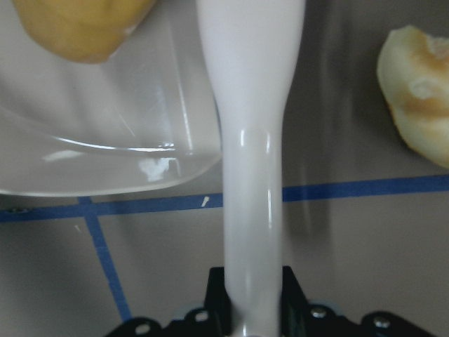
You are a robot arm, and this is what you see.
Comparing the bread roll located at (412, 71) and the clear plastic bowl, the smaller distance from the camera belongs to the bread roll.
